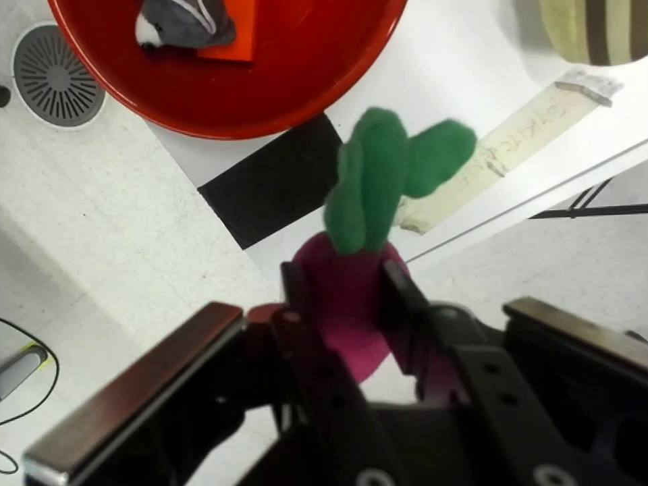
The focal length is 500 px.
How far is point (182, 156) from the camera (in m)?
0.301
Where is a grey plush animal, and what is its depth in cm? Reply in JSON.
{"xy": [190, 24], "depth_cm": 21.8}
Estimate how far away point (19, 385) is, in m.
1.680
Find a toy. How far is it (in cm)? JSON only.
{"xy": [394, 166], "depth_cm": 14.2}
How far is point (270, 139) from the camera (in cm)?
28.6
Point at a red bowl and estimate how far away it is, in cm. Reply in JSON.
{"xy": [226, 100], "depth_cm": 24.9}
